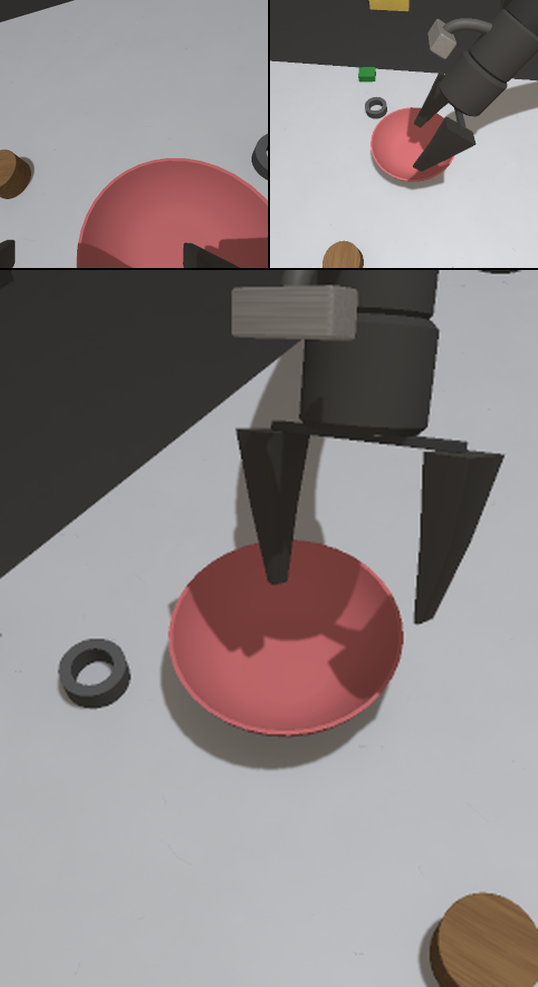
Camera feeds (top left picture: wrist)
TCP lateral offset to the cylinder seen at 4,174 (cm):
left: 12
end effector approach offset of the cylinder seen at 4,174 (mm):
156
